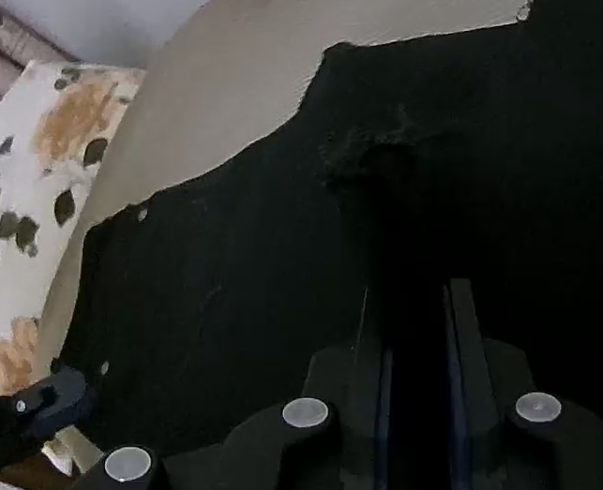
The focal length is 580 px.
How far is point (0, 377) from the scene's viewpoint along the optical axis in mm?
750

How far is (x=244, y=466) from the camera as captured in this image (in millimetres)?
72

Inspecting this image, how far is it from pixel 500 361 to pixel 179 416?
0.226 metres

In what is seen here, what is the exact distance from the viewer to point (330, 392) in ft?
0.296

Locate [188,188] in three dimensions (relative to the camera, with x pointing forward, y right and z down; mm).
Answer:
(367, -74, -35)

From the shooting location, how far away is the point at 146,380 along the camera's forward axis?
0.320 meters

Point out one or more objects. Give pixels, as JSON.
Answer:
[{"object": "frayed leg hem", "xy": [379, 161]}]

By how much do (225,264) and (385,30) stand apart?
6.23 inches

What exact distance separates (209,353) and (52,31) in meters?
1.171

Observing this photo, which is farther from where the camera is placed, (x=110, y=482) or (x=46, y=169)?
(x=46, y=169)

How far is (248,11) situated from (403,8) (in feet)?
1.038

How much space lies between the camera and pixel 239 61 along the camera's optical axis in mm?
510

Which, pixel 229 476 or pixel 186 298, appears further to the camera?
pixel 186 298

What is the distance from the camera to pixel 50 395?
27.4cm

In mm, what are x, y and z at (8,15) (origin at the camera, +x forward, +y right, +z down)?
(1129, -703, -484)

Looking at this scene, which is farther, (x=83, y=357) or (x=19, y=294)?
(x=19, y=294)

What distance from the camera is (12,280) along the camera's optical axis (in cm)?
77.6

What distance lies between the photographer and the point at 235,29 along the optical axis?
57.7 centimetres
